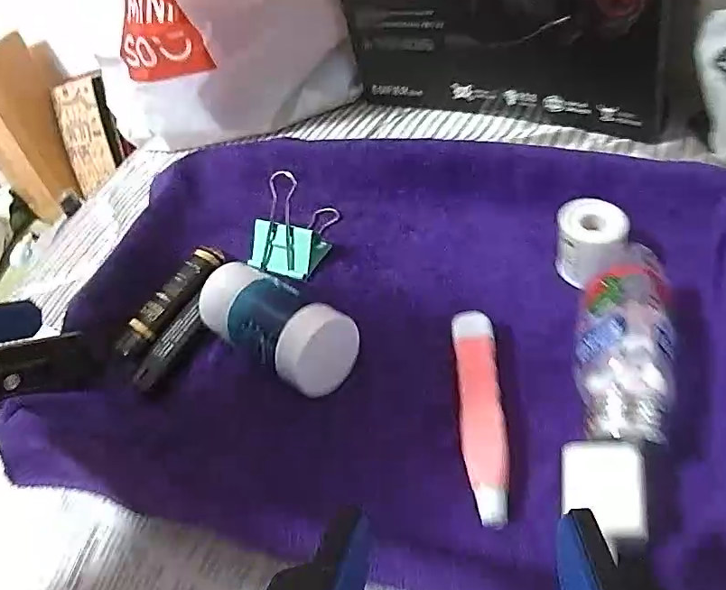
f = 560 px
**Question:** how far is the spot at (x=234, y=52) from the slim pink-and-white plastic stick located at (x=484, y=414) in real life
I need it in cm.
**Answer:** 28.7 cm.

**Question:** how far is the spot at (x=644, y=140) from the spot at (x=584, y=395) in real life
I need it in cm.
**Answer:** 20.3 cm.

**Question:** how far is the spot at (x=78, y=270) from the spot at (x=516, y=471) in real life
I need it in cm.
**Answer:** 34.8 cm.

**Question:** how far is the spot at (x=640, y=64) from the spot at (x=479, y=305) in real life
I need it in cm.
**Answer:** 17.4 cm.

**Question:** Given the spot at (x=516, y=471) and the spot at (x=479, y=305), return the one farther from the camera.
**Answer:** The spot at (x=479, y=305).

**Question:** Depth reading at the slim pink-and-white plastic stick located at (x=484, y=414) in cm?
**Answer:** 19.7 cm.

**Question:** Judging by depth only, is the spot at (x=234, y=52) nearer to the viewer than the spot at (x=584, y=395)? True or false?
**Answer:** False.

